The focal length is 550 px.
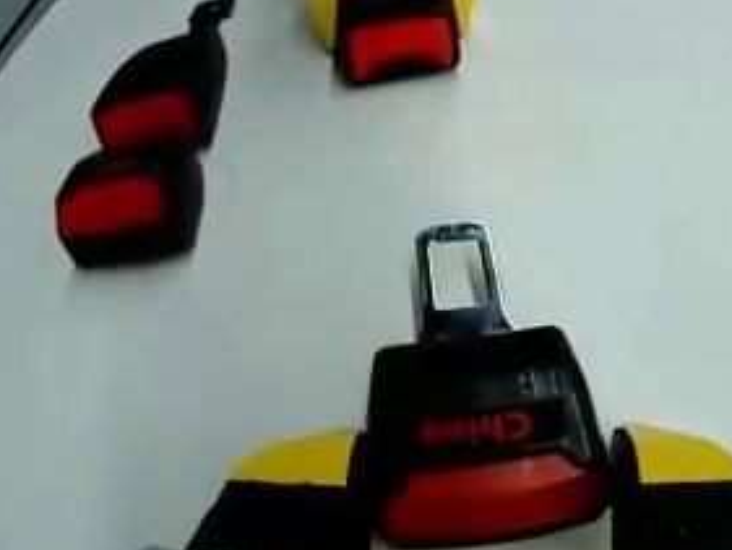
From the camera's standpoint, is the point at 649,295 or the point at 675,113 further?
the point at 675,113

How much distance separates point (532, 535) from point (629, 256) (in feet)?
0.295

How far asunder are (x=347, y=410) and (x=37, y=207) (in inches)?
6.90

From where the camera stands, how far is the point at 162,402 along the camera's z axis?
15.0 centimetres

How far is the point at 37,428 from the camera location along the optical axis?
0.150 metres

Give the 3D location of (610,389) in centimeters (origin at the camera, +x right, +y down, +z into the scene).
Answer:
(6.0, 3.1, 12.7)

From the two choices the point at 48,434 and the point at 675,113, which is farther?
the point at 675,113

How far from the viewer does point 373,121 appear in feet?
0.682

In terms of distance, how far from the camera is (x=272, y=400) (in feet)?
0.476

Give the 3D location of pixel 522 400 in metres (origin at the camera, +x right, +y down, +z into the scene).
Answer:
(0.031, 0.026, 0.108)

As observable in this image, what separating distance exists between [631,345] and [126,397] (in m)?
0.144

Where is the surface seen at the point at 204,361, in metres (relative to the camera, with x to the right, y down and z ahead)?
(-0.048, 0.026, 0.156)

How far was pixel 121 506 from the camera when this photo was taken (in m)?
0.132

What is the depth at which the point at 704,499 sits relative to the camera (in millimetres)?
73

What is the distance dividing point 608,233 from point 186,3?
0.308 meters

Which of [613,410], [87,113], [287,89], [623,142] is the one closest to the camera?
[613,410]

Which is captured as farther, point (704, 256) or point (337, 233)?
point (337, 233)

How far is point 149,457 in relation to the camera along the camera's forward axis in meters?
0.140

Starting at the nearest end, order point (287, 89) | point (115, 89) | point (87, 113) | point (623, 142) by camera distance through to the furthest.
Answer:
point (623, 142), point (115, 89), point (287, 89), point (87, 113)

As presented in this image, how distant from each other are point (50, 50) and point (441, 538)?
0.396 metres

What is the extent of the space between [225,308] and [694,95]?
7.71 inches

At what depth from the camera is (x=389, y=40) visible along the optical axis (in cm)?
20.7

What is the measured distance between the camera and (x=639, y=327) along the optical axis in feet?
0.445
